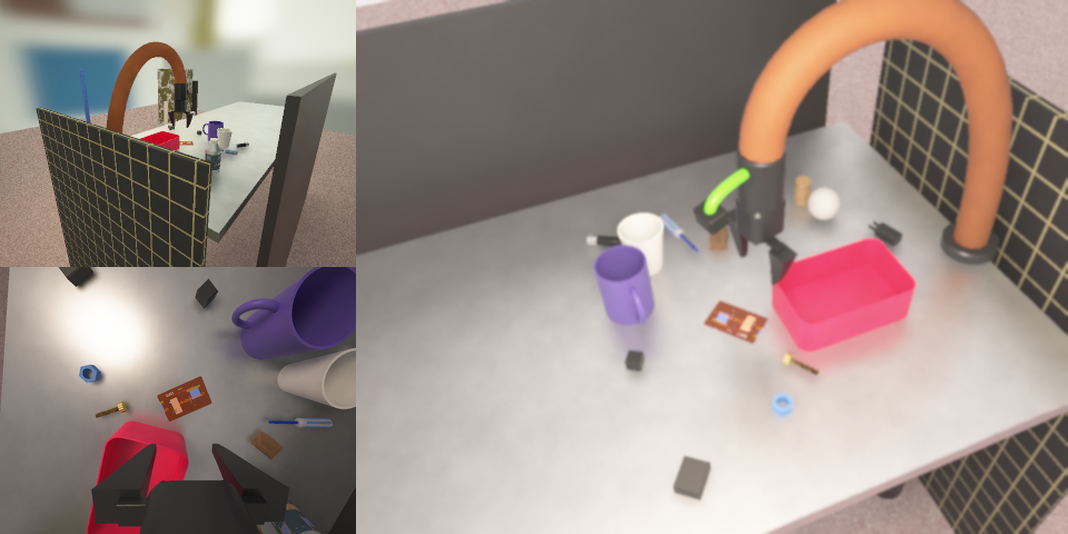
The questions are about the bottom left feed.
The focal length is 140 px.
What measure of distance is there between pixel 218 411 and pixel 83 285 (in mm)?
297

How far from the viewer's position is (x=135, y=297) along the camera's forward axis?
21.2 cm

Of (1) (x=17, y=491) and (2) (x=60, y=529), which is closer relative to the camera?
(1) (x=17, y=491)

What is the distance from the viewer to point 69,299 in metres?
0.209

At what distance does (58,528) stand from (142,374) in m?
0.369

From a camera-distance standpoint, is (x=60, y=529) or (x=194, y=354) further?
(x=60, y=529)

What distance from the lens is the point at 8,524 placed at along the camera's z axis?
27.9cm

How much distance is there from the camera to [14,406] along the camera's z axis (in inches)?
9.26

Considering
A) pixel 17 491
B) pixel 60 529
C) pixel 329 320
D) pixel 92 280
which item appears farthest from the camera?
pixel 60 529

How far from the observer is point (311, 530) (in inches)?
8.51

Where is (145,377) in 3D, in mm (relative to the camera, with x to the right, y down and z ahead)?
(-56, -41, 235)

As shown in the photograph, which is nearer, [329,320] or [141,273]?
[329,320]

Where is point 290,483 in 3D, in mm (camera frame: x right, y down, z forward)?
(239, 176, 288)

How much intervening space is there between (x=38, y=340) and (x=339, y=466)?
24.17 inches

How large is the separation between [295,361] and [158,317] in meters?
0.249

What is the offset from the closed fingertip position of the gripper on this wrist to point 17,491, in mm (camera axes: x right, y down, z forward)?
(-321, 125, 109)

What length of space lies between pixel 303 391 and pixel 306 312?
10.9 centimetres

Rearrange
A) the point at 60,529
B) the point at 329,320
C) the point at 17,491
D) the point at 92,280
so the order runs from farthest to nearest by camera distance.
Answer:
the point at 60,529 > the point at 17,491 > the point at 92,280 > the point at 329,320

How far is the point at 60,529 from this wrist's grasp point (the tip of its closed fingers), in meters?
0.358

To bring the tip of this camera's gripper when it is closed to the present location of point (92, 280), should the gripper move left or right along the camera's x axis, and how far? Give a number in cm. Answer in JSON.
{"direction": "left", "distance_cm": 13.7}

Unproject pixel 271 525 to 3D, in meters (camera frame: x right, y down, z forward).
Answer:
(0.212, 0.282, 0.307)

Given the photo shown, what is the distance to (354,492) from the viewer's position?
35.8 centimetres

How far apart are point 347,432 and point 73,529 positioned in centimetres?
59.7

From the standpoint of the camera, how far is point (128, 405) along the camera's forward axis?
0.798ft

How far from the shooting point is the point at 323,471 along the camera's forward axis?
0.938 ft

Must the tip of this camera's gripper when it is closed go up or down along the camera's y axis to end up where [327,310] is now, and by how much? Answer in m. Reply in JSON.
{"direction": "up", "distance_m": 0.164}

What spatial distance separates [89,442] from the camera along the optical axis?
0.830 ft
